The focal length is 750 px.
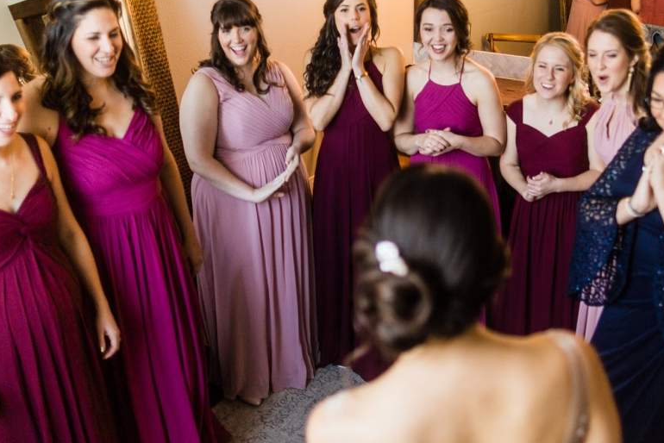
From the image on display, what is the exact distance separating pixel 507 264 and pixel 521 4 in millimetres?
5877

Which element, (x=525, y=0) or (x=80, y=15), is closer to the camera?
(x=80, y=15)

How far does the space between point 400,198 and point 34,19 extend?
186 centimetres

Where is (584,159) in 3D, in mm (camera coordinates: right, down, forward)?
(892, -218, 2646)

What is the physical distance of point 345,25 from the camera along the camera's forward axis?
113 inches

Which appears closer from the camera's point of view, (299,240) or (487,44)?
(299,240)

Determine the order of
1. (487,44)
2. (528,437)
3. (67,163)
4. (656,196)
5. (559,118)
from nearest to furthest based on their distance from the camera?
1. (528,437)
2. (656,196)
3. (67,163)
4. (559,118)
5. (487,44)

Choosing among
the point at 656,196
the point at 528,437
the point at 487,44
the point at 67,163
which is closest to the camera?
the point at 528,437

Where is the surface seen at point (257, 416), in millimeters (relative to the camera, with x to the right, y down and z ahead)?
(-293, 768, 2952)

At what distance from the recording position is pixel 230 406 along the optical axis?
3.04 metres

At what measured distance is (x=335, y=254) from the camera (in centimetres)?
312

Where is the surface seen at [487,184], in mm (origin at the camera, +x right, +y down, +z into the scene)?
(593, -142, 2854)

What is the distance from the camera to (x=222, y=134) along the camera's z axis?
8.84 ft

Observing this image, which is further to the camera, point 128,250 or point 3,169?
point 128,250

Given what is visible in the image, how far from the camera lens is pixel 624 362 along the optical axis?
6.50ft

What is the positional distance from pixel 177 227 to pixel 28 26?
30.3 inches

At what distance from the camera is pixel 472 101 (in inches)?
111

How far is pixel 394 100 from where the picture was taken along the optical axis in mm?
2935

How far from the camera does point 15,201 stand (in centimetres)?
187

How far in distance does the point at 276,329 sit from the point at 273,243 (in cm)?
37

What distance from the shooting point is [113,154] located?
7.09ft

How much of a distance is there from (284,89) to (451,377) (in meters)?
1.97

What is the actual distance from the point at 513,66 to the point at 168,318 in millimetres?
3115
